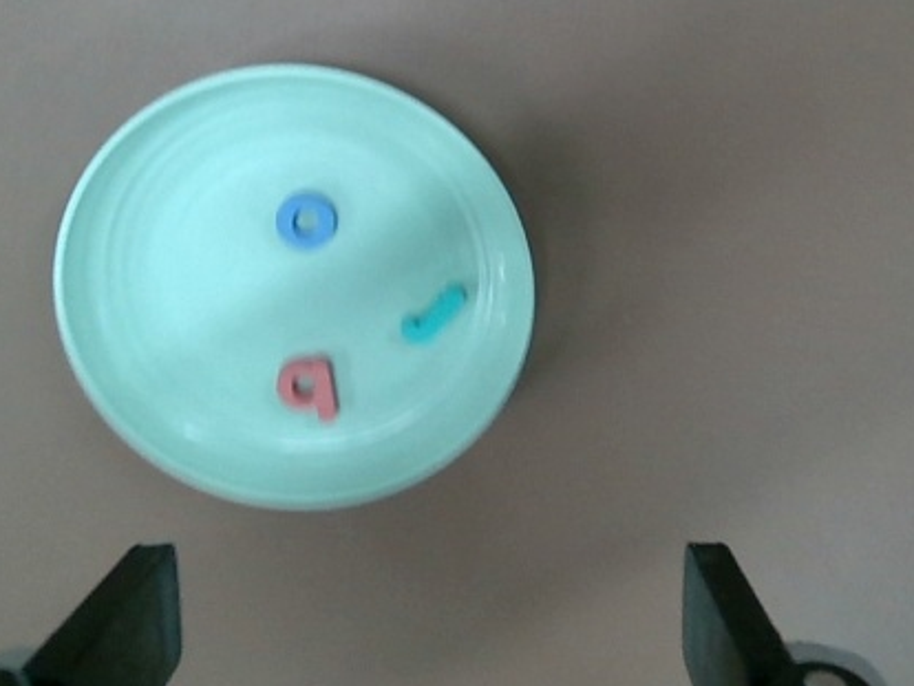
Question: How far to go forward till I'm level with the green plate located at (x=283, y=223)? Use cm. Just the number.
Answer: 21.0

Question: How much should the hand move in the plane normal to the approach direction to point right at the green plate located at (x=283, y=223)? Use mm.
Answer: 78 to the left, 51 up

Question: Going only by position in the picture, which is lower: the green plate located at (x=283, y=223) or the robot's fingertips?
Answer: the robot's fingertips

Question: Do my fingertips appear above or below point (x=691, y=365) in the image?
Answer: below

